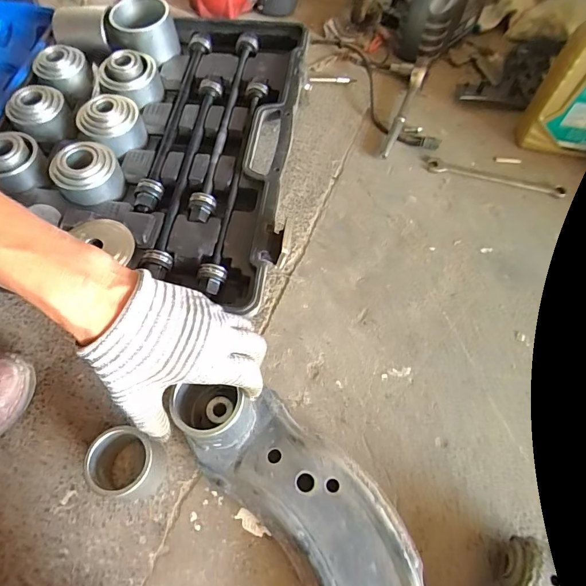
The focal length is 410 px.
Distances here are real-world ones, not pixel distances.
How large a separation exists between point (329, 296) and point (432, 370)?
14.2cm

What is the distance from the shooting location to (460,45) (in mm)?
711

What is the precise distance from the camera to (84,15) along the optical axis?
24.23 inches

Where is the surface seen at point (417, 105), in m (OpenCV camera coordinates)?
(0.196, -0.296, 0.653)

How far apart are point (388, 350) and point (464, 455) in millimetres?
128

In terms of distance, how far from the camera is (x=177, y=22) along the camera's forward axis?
65.3 centimetres

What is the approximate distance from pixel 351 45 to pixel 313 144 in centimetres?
24.9

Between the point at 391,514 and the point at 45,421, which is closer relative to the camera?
the point at 391,514

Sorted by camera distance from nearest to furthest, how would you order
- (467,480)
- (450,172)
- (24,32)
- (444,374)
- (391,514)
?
(391,514) → (467,480) → (444,374) → (450,172) → (24,32)

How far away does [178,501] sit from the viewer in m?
0.390

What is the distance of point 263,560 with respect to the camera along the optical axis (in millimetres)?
369

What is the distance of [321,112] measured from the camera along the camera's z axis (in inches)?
25.29

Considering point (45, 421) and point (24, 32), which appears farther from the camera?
point (24, 32)

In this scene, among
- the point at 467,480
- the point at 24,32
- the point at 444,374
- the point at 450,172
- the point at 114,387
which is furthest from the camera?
the point at 24,32

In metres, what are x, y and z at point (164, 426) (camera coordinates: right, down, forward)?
(-0.106, 0.110, 0.340)

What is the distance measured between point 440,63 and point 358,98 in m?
0.173

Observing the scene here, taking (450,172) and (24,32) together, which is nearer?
(450,172)

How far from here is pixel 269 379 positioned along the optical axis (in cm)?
44.8

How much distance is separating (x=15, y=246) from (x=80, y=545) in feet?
0.914

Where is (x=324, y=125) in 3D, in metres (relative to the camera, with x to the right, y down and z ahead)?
(0.048, -0.254, 0.628)

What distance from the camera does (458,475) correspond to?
1.329 ft

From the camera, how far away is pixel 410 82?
65.0cm

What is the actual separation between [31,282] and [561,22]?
0.881 m
